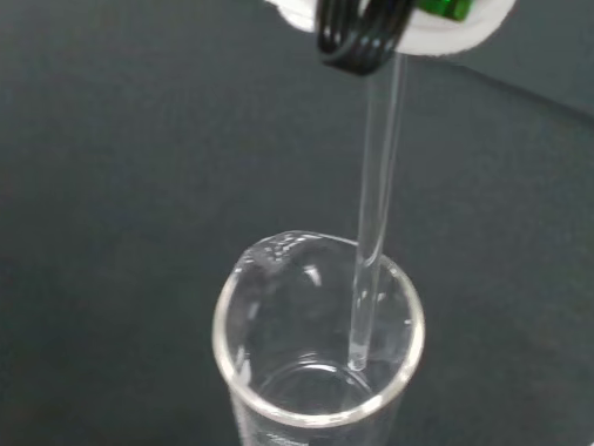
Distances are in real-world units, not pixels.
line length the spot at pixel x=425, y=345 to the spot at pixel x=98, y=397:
15.0 cm
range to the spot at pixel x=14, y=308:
34.5 cm
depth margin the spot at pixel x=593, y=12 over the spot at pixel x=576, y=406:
15.4 cm
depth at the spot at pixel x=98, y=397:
31.9 cm
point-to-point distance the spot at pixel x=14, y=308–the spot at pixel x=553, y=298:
25.9 cm
